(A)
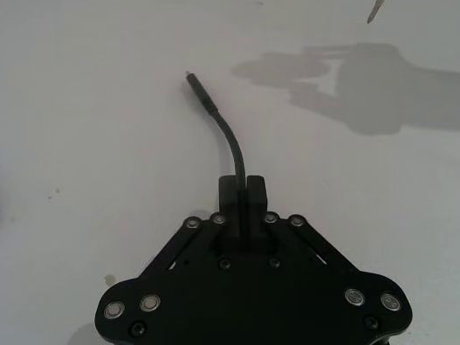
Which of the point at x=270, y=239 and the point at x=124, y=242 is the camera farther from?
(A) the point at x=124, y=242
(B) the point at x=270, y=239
A
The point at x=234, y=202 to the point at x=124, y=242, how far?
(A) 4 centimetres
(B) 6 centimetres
B
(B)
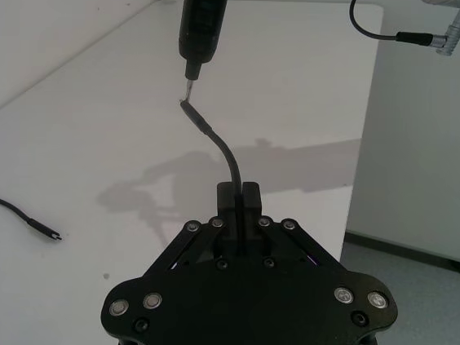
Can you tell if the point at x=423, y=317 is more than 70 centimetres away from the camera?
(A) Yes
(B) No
A
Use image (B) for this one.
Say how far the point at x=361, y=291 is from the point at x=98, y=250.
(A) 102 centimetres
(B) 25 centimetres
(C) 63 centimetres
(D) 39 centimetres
B
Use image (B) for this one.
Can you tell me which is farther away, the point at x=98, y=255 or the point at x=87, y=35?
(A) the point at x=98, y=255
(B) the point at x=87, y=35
B
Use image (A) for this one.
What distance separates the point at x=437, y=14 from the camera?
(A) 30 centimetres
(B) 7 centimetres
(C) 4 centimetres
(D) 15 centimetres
A
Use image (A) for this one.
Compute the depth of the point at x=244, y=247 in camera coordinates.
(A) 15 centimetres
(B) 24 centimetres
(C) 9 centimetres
A
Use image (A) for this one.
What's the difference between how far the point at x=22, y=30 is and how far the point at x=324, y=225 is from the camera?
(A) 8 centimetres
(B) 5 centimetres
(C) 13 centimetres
C
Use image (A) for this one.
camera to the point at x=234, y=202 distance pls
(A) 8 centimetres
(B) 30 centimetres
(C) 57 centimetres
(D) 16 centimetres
D
